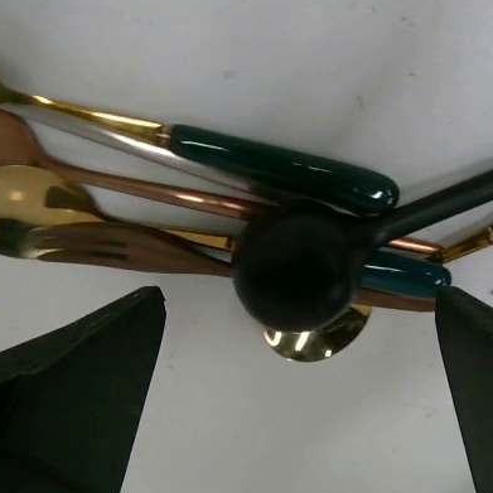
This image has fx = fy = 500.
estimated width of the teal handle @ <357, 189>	0.014 meters
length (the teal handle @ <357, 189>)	0.081 meters
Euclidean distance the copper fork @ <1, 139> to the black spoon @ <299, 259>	0.114 meters
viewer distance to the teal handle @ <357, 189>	0.174 meters
